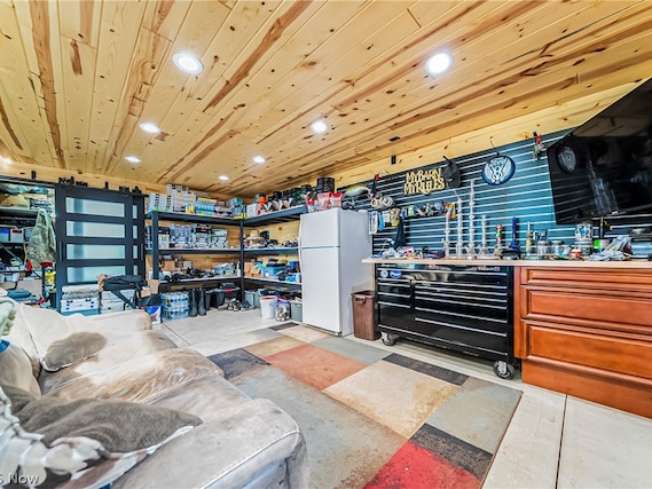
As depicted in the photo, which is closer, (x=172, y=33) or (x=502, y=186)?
(x=172, y=33)

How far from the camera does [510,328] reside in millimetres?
2161

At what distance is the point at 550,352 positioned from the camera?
1949 millimetres

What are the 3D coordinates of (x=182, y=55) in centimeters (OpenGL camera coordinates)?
(-91, 122, -180)

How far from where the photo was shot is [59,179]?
4.13 metres

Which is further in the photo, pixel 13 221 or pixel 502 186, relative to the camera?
pixel 13 221

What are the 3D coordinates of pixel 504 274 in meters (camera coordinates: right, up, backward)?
(1.48, -0.24, -2.19)

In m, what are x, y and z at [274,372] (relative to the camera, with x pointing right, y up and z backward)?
(-0.44, -1.13, -2.43)

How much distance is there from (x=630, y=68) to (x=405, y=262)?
7.28ft

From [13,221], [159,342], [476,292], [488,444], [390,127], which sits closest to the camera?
[488,444]

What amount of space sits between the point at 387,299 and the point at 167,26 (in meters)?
2.87

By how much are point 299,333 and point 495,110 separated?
3289 mm

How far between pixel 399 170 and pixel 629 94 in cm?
219

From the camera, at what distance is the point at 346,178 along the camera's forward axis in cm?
429

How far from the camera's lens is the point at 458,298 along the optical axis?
97.5 inches

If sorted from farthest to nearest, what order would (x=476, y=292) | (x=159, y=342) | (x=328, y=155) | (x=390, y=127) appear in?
1. (x=328, y=155)
2. (x=390, y=127)
3. (x=476, y=292)
4. (x=159, y=342)

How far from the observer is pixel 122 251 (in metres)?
4.63

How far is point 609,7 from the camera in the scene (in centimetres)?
140

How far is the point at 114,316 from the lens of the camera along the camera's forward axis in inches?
85.5

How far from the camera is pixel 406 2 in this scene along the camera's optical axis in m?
1.41

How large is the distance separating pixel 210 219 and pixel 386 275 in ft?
12.4

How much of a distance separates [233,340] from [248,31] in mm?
3033

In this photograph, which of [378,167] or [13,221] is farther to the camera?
[13,221]
